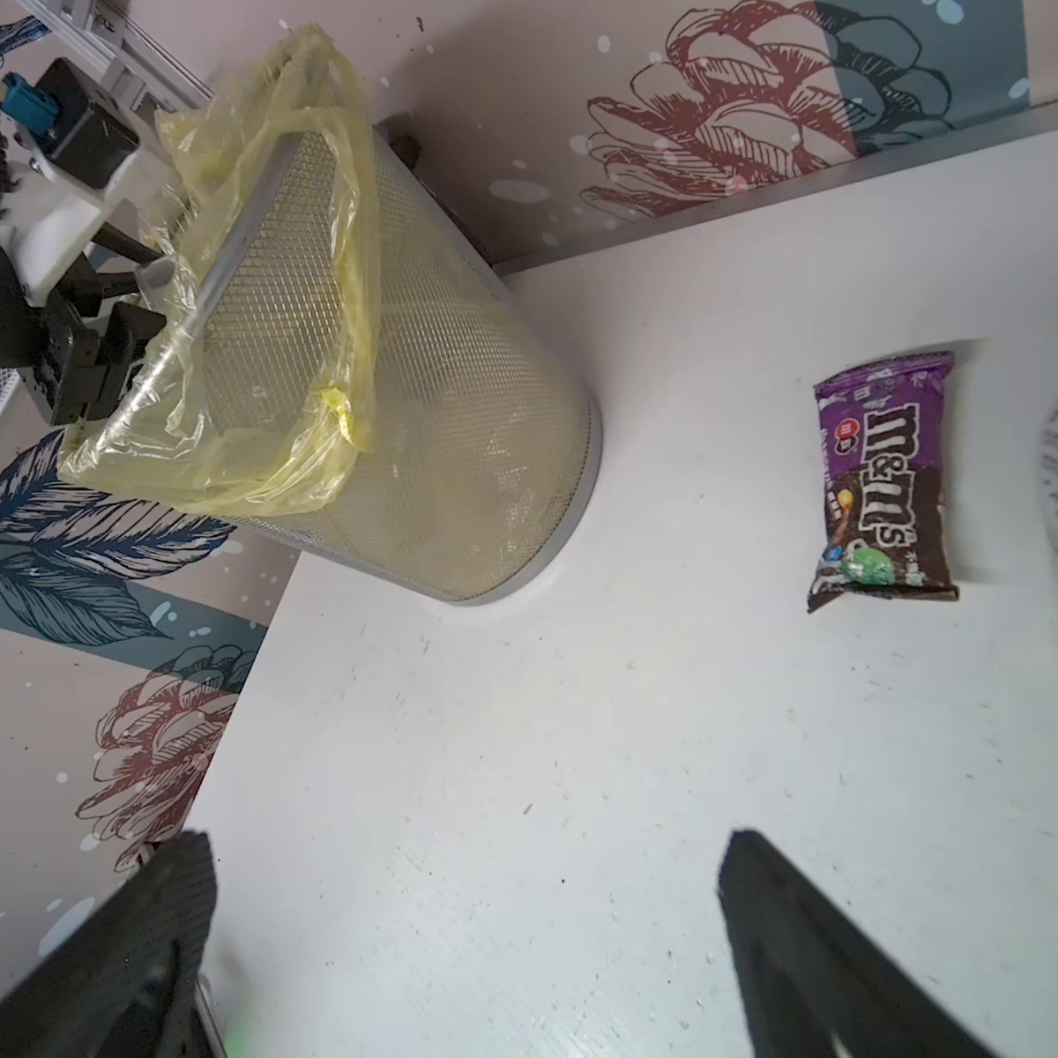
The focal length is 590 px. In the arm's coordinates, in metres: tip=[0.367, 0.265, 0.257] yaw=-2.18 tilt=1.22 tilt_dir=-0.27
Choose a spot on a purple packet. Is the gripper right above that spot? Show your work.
Purple packet: at (879, 402)
Spot straight below the gripper: (877, 934)
Offset right in the picture ≈ 0.081 m
Offset up in the picture ≈ 0.207 m
Picture right, in the arm's axes = (cos(yaw), sin(yaw)) = (cos(-2.18), sin(-2.18)) = (-0.572, -0.820)
Picture up, in the arm's axes = (-sin(yaw), cos(yaw)) = (0.820, -0.572)
Move = offset right * picture right + offset up * picture up = 0.081 * (-0.572, -0.820) + 0.207 * (0.820, -0.572) = (0.123, -0.185) m
Goal = tip + move = (0.367, 0.265) + (0.123, -0.185) = (0.490, 0.080) m
Distance to move = sqrt(0.123^2 + (-0.185)^2) = 0.222 m
Lined up (within 0.02 m)? 0.222 >= 0.02, so no
